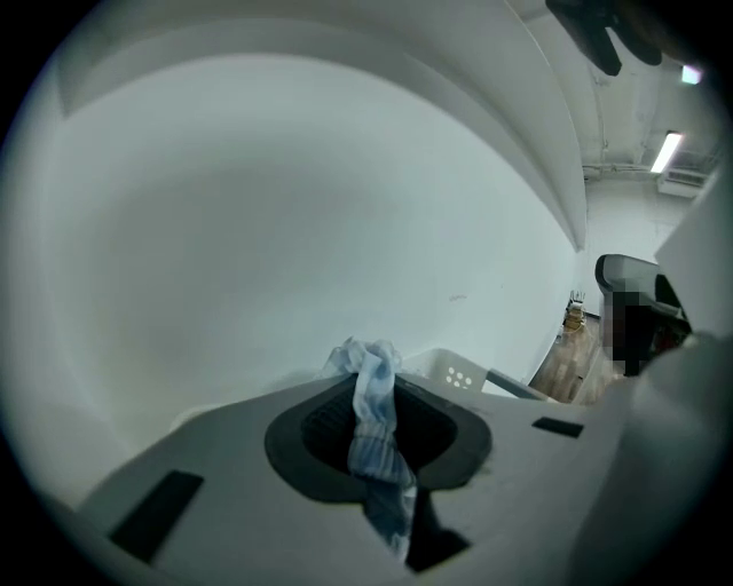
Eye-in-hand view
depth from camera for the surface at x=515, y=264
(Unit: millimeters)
345
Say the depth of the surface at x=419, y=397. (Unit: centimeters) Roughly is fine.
7
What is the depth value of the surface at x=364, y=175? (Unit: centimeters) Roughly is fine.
15
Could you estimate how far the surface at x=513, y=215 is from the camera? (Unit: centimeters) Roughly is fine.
30
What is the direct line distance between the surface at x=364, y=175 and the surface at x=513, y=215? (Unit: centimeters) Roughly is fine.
36
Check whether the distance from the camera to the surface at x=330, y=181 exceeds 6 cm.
Yes
